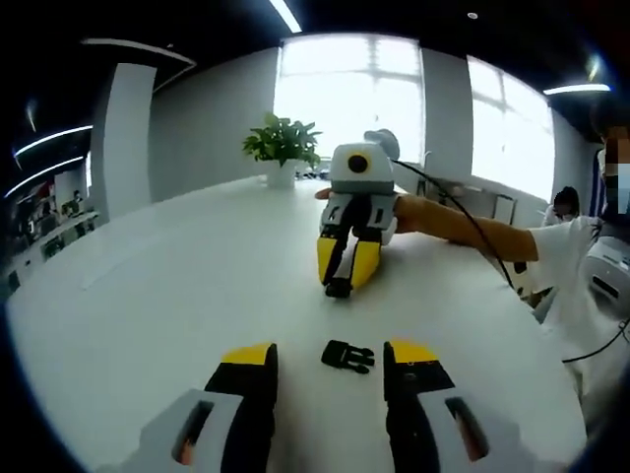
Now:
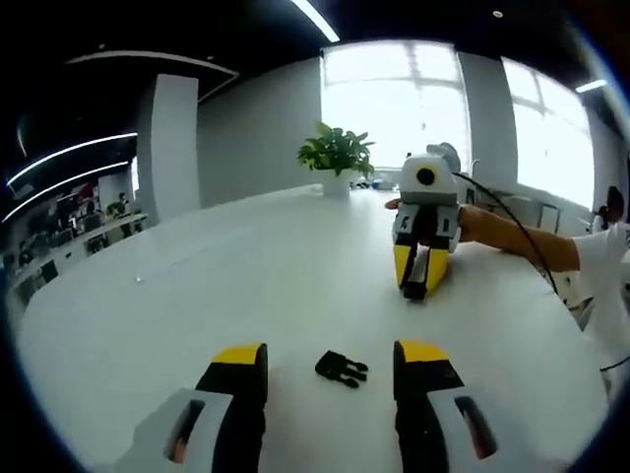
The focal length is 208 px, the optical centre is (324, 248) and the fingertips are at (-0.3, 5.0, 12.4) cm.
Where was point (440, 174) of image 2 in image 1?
[374, 162]
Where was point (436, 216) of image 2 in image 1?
[370, 206]
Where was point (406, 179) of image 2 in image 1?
[336, 167]
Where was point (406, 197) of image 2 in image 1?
[336, 186]
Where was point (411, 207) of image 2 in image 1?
[343, 197]
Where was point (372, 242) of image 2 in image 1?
[313, 234]
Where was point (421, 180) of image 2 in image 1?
[353, 168]
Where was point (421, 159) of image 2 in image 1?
[354, 145]
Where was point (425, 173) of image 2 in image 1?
[357, 160]
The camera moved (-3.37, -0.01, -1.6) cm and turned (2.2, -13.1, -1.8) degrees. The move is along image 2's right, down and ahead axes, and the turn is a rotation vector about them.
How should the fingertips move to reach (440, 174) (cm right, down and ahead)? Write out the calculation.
In image 1: (374, 162)
Lens distortion: too large to triangulate
Estimated depth ≈ 21.2 cm
Right of the camera ≈ 14.0 cm
Down from the camera ≈ -8.9 cm
Offset = (right, down, depth) - fingertips = (14.0, -8.9, 21.2) - (-0.3, 5.0, 12.4) = (14.3, -13.9, 8.8) cm
Would the fingertips close on that exact spot? no
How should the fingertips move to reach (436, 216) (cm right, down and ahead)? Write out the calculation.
In image 1: (370, 206)
Lens distortion: too large to triangulate
Estimated depth ≈ 23.8 cm
Right of the camera ≈ 14.4 cm
Down from the camera ≈ -4.2 cm
Offset = (right, down, depth) - fingertips = (14.4, -4.2, 23.8) - (-0.3, 5.0, 12.4) = (14.7, -9.2, 11.4) cm
Would the fingertips close on that exact spot? no
